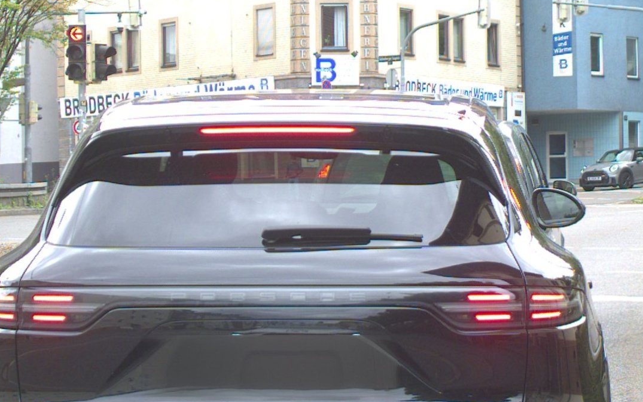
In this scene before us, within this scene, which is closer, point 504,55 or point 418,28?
point 418,28

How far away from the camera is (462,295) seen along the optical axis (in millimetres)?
5587

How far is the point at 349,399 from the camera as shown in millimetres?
5505

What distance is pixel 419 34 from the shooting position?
233 ft

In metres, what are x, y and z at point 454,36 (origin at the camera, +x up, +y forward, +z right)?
(5.81, 72.75, 4.72)

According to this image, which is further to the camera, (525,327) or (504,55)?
(504,55)

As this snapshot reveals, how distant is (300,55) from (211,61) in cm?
531

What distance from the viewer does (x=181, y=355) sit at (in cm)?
554

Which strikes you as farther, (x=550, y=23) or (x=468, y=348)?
(x=550, y=23)

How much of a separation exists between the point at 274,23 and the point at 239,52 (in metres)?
2.13

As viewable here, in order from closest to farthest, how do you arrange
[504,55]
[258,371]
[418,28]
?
[258,371] → [418,28] → [504,55]

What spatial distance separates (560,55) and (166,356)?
73603 millimetres

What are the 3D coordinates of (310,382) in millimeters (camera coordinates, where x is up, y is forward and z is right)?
(-491, 5581, -31)

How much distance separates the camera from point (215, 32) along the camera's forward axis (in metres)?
73.4

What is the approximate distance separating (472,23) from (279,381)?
69.5 metres

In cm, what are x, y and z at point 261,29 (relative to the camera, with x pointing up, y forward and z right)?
(593, 7130, -207)

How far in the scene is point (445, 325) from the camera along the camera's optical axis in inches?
217

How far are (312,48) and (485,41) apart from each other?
8.67 m

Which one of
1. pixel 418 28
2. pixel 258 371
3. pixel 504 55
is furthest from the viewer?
pixel 504 55

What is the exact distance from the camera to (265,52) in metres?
71.1

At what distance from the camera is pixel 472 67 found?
243 feet

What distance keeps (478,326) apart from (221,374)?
2.36 ft

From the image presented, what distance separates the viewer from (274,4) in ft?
232
